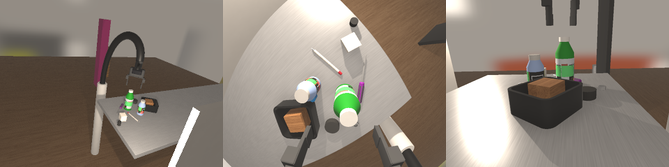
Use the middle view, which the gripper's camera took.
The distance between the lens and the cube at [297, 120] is 0.27 m.
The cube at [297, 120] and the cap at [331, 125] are 0.10 m apart.
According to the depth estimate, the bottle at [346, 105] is 0.19 m from the camera.
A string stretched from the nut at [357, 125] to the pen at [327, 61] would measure 0.22 m.
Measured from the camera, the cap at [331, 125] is 0.31 m away.
